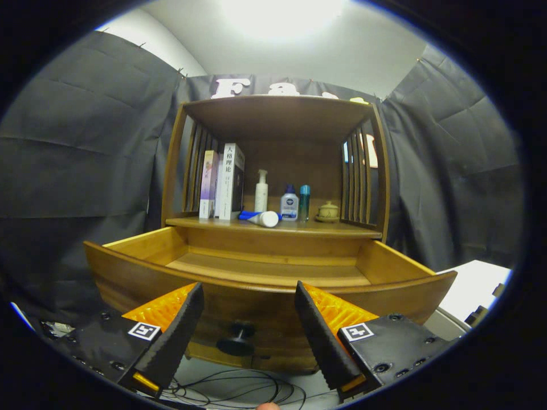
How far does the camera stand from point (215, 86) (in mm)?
1174

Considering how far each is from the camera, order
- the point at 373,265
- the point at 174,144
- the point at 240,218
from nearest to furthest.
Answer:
the point at 373,265, the point at 174,144, the point at 240,218

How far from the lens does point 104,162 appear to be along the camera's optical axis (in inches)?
24.63

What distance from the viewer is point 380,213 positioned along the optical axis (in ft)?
1.320

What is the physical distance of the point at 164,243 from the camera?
389mm

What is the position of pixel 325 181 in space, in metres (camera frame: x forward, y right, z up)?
(0.730, 0.209, 0.107)

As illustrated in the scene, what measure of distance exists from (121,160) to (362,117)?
1123 mm

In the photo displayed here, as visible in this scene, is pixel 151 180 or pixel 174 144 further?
pixel 151 180

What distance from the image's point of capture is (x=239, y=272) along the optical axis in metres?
0.410

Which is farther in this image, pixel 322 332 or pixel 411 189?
pixel 411 189

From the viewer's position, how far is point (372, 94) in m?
1.196

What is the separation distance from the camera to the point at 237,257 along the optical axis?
0.492 m

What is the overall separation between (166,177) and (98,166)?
607mm

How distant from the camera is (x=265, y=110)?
20.11 inches

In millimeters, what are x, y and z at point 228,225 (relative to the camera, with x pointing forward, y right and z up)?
(433, -106, -55)

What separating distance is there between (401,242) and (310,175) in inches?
32.88

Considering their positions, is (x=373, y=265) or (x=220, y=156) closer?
(x=373, y=265)

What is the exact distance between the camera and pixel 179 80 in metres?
1.076

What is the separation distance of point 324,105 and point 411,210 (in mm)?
921

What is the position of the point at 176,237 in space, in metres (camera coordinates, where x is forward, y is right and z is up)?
(0.443, -0.256, -0.099)

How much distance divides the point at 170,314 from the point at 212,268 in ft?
1.181

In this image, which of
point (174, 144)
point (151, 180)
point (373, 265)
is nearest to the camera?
point (373, 265)

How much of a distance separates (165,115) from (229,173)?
96.5 cm
